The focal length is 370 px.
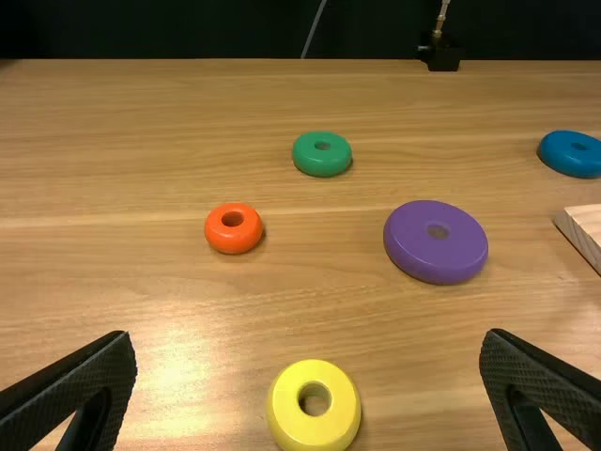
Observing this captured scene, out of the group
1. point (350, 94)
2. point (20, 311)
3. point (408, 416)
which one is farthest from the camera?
point (350, 94)

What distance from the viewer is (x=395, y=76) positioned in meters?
0.531

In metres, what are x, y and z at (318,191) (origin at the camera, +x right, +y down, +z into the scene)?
(0.014, -0.029, 0.333)

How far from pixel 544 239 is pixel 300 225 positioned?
0.660 feet

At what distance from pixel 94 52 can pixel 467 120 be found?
53.9 centimetres

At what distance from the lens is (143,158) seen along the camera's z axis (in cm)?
35.9

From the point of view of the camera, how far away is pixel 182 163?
14.03 inches

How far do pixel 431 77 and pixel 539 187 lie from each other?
261mm

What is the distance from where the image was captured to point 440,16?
0.552 metres

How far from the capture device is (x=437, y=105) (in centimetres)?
47.0

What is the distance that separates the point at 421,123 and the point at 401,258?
9.20 inches

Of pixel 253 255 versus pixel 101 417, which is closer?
pixel 101 417

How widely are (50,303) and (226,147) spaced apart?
21.1 cm

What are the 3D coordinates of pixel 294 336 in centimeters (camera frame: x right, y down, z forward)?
(-0.6, 7.0, 22.7)

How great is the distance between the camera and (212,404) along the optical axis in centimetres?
19.6

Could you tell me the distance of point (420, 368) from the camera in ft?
0.705

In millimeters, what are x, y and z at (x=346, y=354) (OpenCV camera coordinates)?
(25, 79, 220)

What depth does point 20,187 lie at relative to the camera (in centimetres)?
32.0

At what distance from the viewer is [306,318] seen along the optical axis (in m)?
0.237

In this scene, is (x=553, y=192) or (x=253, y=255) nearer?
(x=253, y=255)

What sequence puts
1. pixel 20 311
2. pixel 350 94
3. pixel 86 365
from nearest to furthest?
pixel 86 365, pixel 20 311, pixel 350 94

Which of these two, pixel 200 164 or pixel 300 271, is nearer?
pixel 300 271

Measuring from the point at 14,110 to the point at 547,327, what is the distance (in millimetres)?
560
